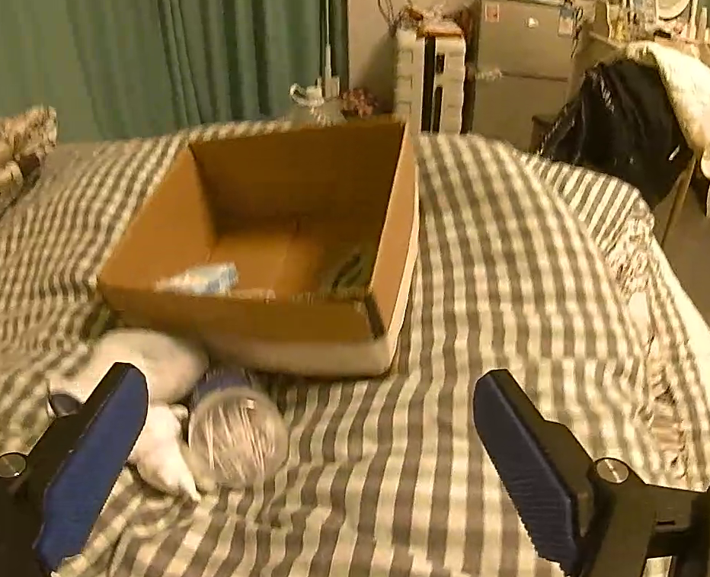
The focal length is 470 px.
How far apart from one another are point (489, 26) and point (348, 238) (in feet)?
4.821

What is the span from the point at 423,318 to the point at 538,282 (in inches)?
3.79

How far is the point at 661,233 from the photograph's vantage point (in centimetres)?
145.2

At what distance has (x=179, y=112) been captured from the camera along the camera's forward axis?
2.140 metres

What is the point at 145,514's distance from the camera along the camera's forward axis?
9.62 inches

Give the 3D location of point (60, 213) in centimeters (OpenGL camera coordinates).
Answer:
(-32.3, 7.7, -44.1)

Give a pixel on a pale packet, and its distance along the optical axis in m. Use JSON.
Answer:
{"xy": [202, 277], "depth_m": 0.385}

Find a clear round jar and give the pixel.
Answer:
(236, 437)

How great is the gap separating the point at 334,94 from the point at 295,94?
0.541m

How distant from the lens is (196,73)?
205.2cm

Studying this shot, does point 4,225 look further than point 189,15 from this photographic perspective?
No

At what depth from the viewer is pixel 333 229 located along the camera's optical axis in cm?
45.2

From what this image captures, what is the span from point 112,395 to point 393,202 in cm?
24.6

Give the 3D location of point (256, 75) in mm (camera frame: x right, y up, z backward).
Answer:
(-466, 1025, -2066)

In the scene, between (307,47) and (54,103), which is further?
(307,47)

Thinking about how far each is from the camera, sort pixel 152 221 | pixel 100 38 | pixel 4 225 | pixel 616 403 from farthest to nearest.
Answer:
1. pixel 100 38
2. pixel 4 225
3. pixel 152 221
4. pixel 616 403

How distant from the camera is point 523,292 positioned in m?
0.355

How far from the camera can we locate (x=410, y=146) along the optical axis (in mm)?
357

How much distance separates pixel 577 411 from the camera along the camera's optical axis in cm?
25.6
